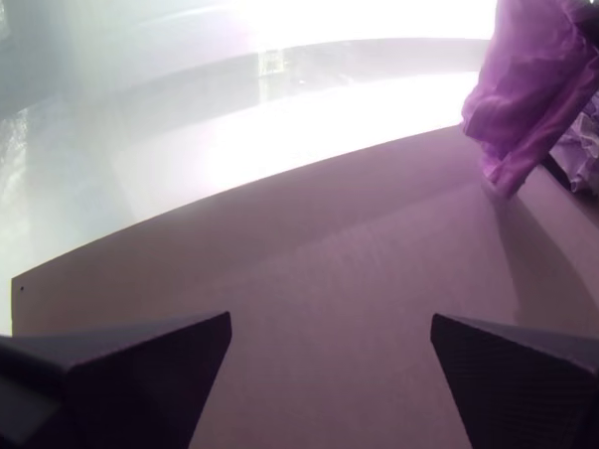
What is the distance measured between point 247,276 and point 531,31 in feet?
1.47

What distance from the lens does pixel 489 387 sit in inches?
2.65

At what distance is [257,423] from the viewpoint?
0.28 metres

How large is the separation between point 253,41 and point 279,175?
20.3 centimetres

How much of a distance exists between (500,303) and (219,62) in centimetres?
49.4

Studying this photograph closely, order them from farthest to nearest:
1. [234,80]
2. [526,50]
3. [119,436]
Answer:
[234,80]
[526,50]
[119,436]

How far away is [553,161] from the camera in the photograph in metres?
0.51

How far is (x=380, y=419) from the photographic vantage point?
11.00 inches

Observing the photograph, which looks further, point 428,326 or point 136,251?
point 136,251

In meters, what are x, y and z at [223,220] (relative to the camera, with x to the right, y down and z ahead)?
(-0.096, -0.006, 0.425)

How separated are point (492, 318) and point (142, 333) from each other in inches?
15.25

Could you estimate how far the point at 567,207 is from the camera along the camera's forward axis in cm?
46.8

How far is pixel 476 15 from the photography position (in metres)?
0.55

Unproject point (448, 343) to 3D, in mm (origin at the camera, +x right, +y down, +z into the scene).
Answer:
(44, 35, 91)

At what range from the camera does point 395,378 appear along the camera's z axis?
30.5 centimetres

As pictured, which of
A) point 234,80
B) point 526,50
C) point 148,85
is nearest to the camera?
point 526,50

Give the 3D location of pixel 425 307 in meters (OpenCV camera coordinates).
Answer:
(0.140, 0.092, 0.355)

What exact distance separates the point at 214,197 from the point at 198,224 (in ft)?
0.16

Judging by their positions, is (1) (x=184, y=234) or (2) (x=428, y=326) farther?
(1) (x=184, y=234)

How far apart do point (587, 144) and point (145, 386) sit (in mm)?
687

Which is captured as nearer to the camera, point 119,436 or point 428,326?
point 119,436

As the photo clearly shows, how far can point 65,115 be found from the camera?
0.38m

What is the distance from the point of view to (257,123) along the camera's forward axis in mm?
549
